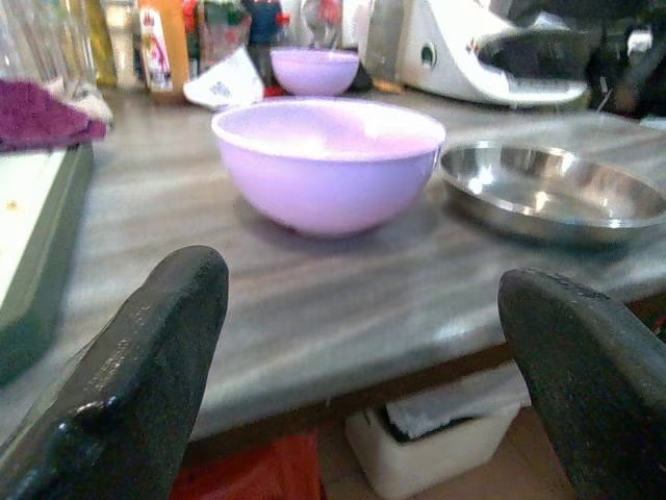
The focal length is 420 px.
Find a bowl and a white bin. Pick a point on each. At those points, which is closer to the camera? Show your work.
Bowl: at (327, 166), depth ~ 20.9 cm
White bin: at (450, 457), depth ~ 82.2 cm
Compare the depths: 20.9 < 82.2
Closer to the camera: bowl
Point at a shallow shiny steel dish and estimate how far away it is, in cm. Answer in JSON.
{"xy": [552, 195], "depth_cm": 32.9}
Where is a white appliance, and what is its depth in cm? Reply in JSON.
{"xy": [444, 31], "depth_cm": 64.8}
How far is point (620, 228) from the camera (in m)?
0.247
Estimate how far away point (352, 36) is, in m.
0.754
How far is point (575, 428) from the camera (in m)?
0.072
